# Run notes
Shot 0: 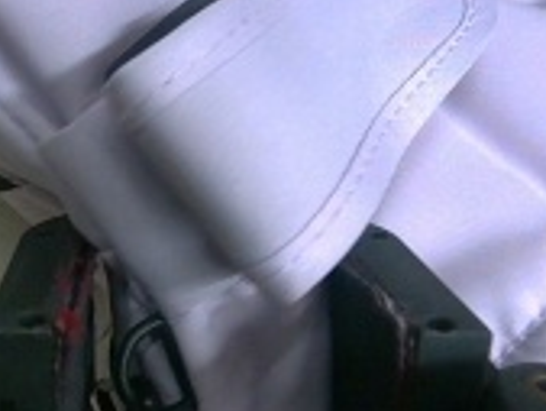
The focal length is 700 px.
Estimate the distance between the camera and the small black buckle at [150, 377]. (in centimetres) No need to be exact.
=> 8 centimeters.
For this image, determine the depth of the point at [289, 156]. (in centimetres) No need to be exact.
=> 8 centimeters.
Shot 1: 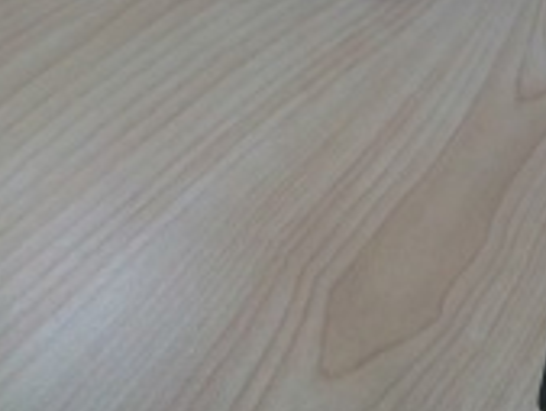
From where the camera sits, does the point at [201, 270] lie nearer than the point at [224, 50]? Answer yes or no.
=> Yes.
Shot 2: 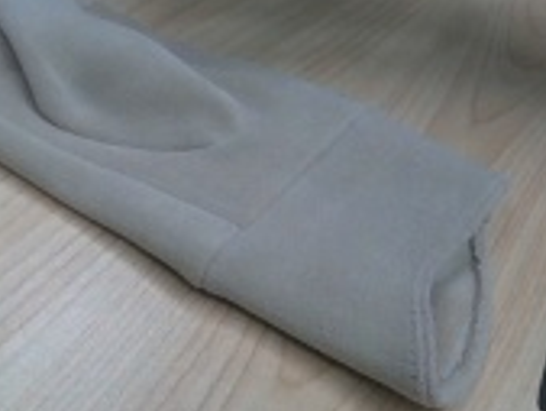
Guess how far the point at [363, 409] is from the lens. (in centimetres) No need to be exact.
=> 15 centimeters.
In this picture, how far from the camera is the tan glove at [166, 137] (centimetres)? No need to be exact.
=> 20 centimeters.
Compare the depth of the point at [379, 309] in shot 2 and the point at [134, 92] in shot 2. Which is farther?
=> The point at [134, 92] in shot 2.
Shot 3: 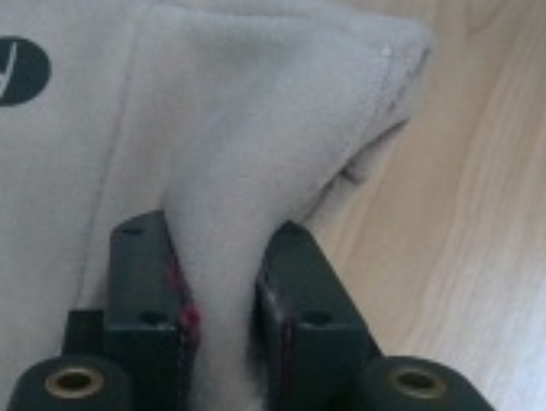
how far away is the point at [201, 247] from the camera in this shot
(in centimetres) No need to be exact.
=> 10 centimeters.
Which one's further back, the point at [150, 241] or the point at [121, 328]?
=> The point at [150, 241].
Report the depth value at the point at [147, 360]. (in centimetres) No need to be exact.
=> 8 centimeters.
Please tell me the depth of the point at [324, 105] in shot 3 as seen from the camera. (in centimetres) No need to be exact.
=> 11 centimeters.
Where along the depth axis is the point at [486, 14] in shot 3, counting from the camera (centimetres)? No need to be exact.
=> 24 centimeters.
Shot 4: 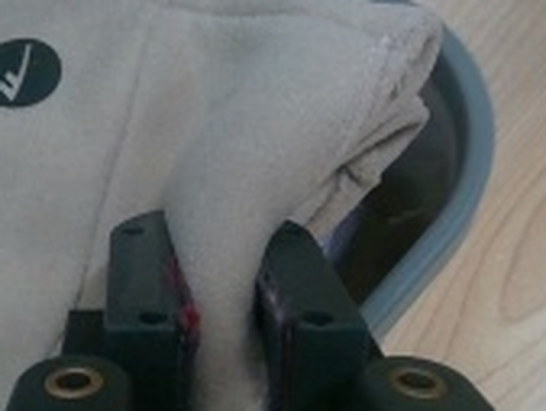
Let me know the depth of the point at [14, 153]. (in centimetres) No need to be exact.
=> 13 centimeters.
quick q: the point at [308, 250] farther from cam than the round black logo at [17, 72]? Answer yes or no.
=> No.
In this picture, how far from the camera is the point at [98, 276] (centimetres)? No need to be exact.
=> 12 centimeters.
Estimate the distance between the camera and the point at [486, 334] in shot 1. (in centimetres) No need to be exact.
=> 17 centimeters.
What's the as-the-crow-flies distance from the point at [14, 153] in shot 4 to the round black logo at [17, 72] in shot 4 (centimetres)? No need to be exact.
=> 2 centimeters.
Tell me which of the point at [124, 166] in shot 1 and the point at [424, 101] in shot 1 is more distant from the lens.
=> The point at [424, 101] in shot 1.
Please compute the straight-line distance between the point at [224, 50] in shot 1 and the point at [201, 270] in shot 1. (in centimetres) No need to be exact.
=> 9 centimeters.
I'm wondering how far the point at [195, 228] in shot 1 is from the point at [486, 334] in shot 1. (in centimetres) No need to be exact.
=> 7 centimeters.
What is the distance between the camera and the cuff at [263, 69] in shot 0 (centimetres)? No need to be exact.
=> 8 centimeters.
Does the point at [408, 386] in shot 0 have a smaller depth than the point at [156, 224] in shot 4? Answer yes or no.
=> Yes.
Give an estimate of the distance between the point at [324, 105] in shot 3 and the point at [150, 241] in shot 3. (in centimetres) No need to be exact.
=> 3 centimeters.
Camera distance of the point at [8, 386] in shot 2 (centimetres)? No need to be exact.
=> 14 centimeters.
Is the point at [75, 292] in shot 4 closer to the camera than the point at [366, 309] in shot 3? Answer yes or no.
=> Yes.
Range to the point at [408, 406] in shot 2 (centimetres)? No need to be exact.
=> 15 centimeters.
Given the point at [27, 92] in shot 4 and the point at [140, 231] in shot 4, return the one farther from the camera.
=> The point at [27, 92] in shot 4.
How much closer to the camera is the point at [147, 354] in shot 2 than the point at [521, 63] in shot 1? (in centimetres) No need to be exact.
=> 10 centimeters.
